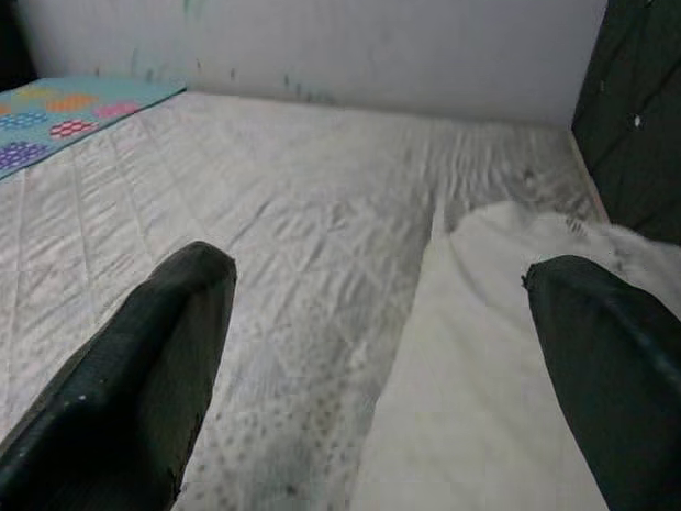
Find the depth of point (419, 214). Tell me briefly.

Close to 86.5 cm.

Can you see whether point (595, 141) or point (348, 260) is farther from the camera? Tell me briefly.

Farther: point (595, 141)

Looking at this photo, is point (556, 443) farther from the camera than point (628, 253)? Return a boolean.

false

For this image, determine the depth of point (590, 62). Tell me briefly.

Roughly 112.0 cm.

I want to know how far point (67, 233) is from the camera. Tell me briefly.

Its depth is about 80.5 cm.

Based on this photo, what's the distance between point (590, 62) and point (348, 260)? Tell me briefly.

roughly 87.9 cm

If I drew a straight line from point (419, 214) to point (628, 253), how long would it be? Tell me briefly.

Around 41.9 cm, point to point.

